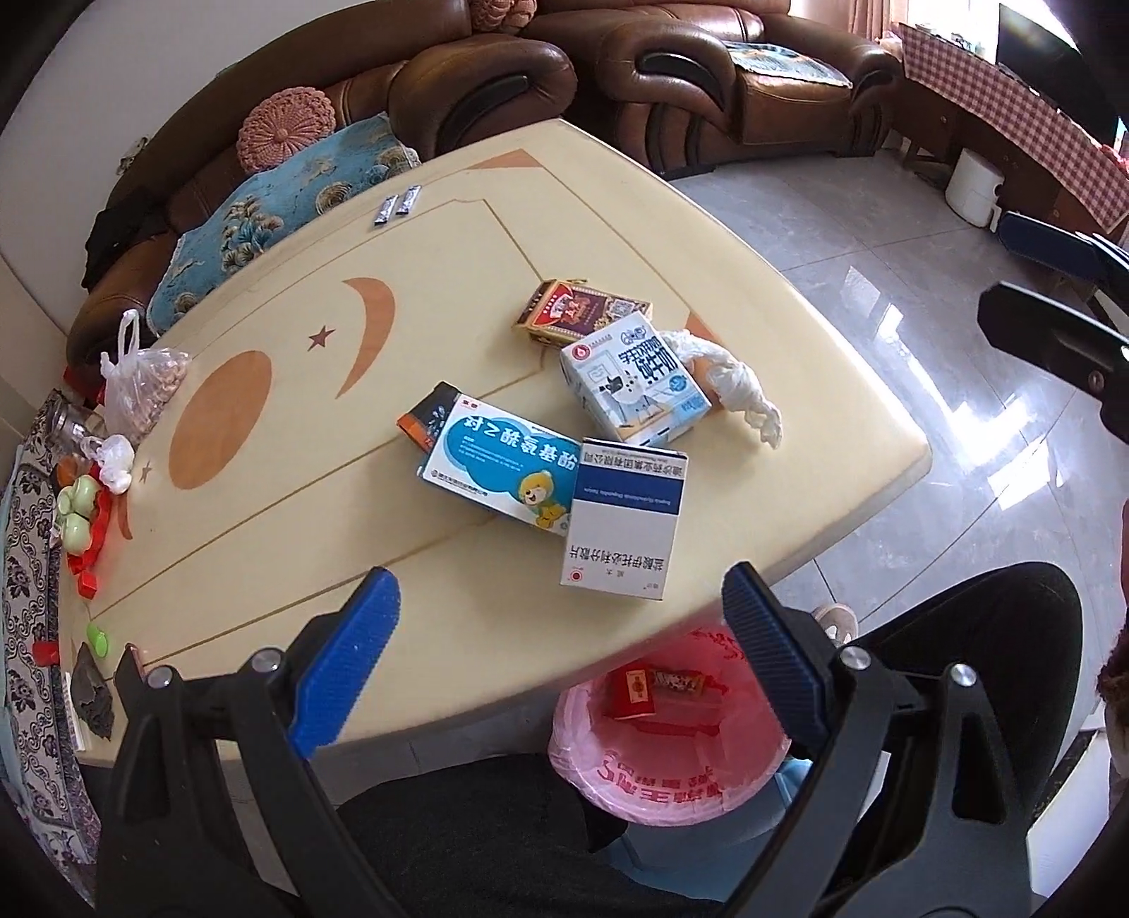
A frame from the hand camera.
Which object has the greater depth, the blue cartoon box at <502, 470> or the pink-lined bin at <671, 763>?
pink-lined bin

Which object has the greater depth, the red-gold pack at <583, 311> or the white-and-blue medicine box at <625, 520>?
red-gold pack

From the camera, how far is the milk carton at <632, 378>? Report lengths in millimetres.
271

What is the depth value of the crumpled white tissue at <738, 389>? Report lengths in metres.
0.277

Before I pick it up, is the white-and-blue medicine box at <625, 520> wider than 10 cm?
no

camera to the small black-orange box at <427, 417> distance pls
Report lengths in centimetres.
30.9

